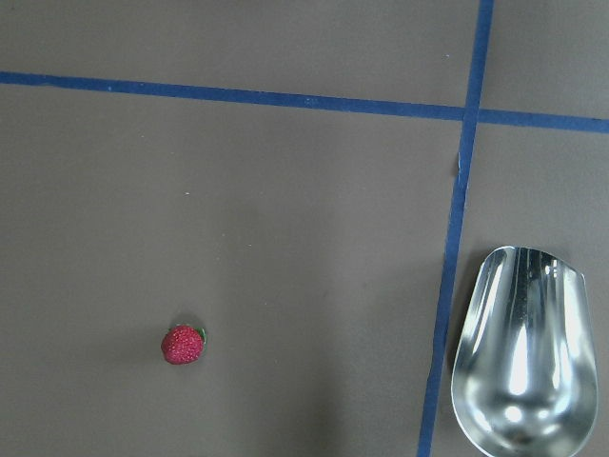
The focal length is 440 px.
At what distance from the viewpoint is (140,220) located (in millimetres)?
366

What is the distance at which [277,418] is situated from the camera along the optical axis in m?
0.365

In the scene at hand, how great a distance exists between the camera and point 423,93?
13.01 inches

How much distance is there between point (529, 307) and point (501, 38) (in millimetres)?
197

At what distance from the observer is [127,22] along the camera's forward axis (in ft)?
1.159

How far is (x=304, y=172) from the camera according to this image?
0.346 metres

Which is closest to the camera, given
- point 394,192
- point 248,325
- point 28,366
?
point 394,192

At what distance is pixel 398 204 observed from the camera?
339 mm

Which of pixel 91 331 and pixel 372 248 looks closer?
pixel 372 248

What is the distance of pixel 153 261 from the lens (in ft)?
1.204

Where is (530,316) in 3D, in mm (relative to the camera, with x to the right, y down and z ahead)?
(164, 65, 321)

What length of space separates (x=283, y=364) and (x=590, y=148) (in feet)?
0.937

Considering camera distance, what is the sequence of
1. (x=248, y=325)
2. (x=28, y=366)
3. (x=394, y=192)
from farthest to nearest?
(x=28, y=366), (x=248, y=325), (x=394, y=192)

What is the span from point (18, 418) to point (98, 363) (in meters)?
0.097

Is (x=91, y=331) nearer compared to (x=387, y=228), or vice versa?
(x=387, y=228)

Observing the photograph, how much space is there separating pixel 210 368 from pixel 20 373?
0.176 meters

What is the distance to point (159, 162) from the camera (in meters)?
0.360

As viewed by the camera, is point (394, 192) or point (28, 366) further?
point (28, 366)

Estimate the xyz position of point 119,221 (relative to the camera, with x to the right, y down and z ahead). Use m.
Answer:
(-0.156, -0.005, 0.368)

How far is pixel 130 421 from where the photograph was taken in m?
0.381

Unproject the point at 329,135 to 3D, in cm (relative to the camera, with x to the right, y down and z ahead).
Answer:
(1.9, -7.1, 34.1)

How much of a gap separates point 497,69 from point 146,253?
31.0 cm

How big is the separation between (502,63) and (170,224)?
0.284 metres
